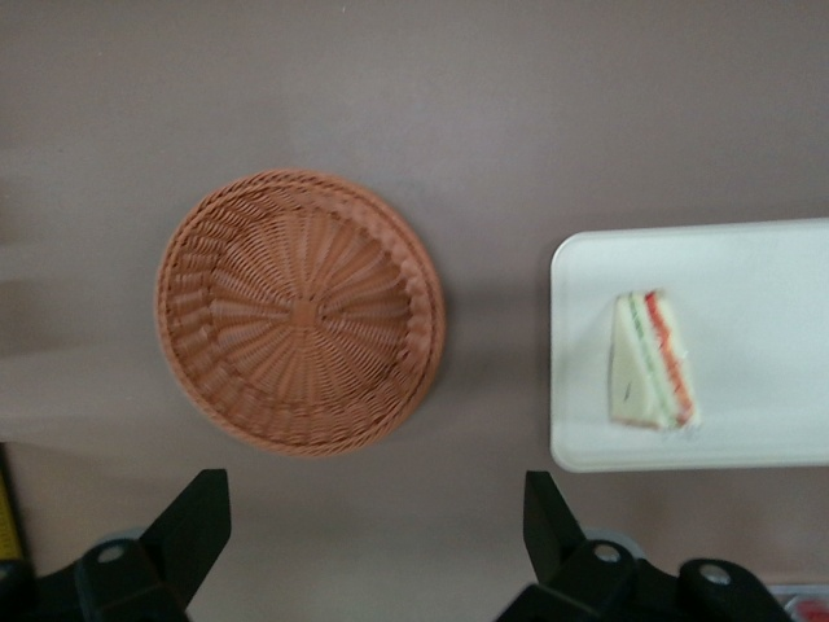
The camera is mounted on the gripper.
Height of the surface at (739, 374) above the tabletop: 0.0 cm
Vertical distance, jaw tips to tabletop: 38.7 cm
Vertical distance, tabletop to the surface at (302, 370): 1.7 cm
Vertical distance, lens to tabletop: 53.4 cm
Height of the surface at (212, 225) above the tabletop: 4.1 cm
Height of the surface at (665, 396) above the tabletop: 8.6 cm
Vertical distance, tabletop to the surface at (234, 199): 5.0 cm
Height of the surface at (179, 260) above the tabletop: 5.0 cm
